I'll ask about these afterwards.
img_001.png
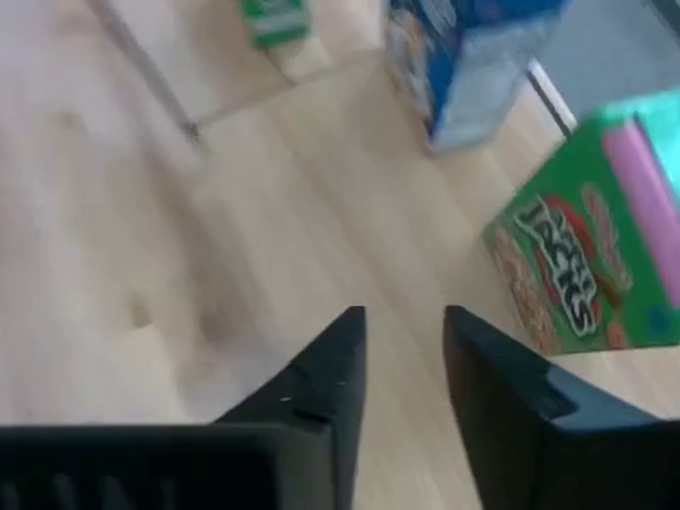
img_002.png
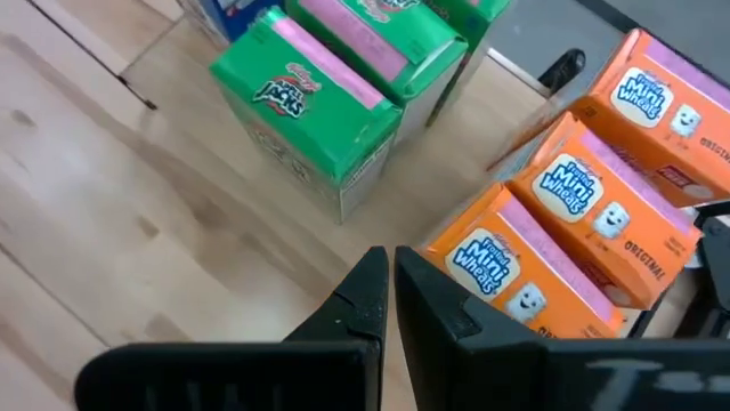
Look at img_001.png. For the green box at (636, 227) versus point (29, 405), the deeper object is point (29, 405).
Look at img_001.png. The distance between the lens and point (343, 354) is 0.08m.
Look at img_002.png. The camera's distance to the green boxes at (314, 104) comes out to 0.15m.
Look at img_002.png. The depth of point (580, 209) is 0.14m.
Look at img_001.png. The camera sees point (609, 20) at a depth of 1.35m.
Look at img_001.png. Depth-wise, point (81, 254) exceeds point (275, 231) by 0.05m.
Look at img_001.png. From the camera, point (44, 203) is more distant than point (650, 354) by 0.08m.
